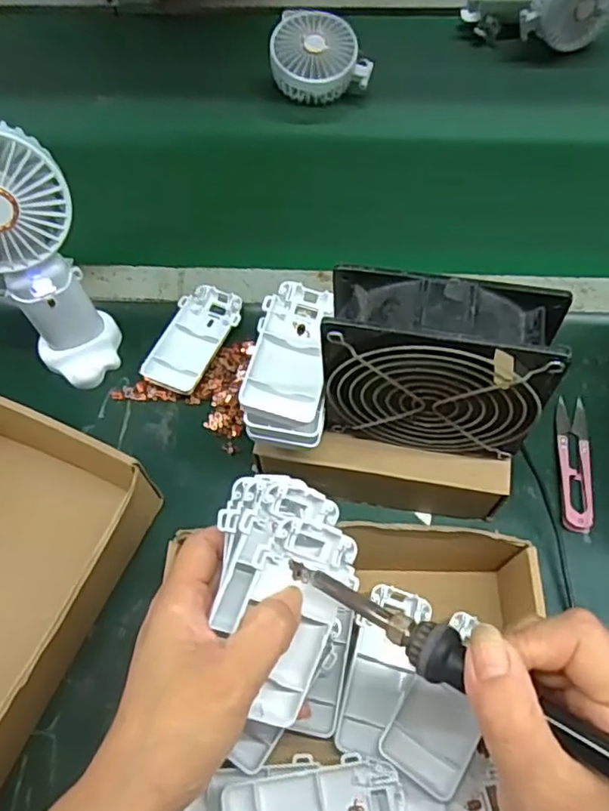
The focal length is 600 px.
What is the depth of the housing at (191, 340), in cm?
47.7
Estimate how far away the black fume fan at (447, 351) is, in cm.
33.9
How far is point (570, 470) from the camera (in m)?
0.421
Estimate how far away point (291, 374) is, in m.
0.357
